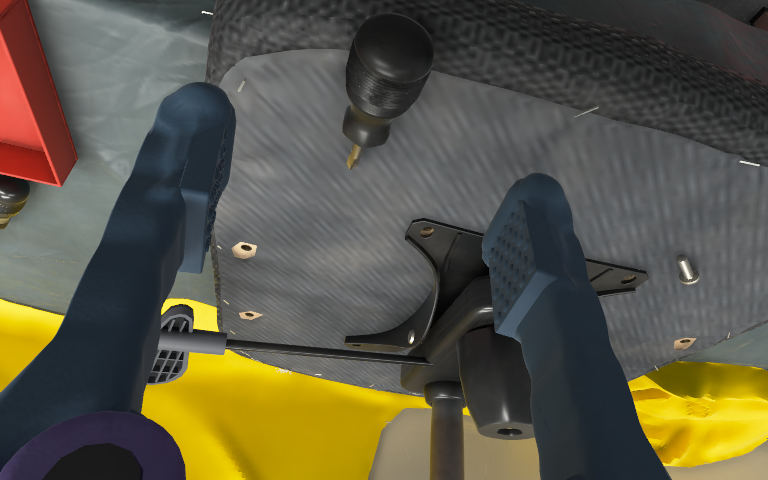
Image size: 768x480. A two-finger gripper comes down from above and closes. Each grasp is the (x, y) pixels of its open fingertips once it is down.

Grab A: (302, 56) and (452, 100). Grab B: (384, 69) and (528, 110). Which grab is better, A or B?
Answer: A

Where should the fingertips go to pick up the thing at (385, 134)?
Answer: [[320, 53], [435, 93]]

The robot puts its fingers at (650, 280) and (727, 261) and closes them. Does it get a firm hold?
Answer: Yes

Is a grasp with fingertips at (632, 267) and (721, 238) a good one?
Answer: No

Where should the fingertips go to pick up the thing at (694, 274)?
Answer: [[656, 272], [713, 257]]

